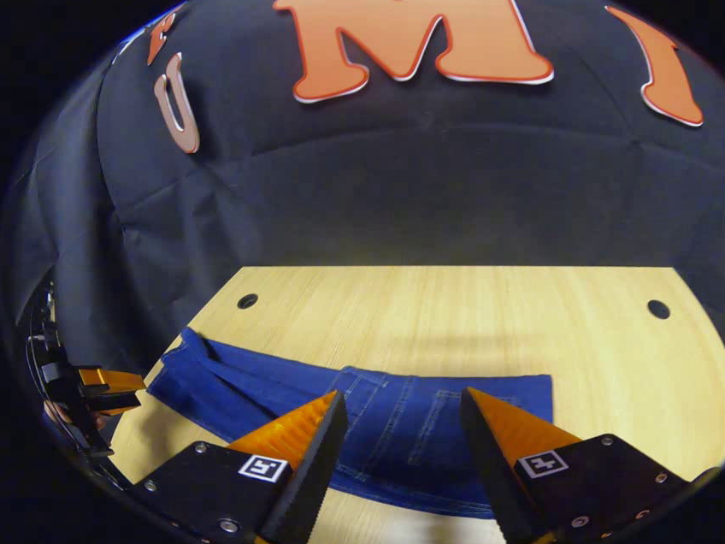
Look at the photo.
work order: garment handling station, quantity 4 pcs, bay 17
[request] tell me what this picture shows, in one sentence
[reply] a gripper with orange fingers is held over a blue denim garment lying on a light wooden table, with a dark cloth backdrop carrying big orange letters behind it.
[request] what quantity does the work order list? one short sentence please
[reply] the work order lists a quantity of 4 pcs.
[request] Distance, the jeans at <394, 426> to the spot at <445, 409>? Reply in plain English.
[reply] Straight line: 6.4 centimeters.
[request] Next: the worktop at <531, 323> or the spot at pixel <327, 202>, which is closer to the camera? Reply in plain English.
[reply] Going with the worktop at <531, 323>.
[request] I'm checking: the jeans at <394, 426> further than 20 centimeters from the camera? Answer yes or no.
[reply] Yes
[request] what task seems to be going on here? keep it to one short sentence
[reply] it looks like a gripper is being used to fold or straighten some clothing on a table.
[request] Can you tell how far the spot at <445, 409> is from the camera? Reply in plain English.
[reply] I'd estimate 27.5 centimeters.
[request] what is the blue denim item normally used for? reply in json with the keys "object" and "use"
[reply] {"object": "blue denim garment", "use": "worn as clothing"}
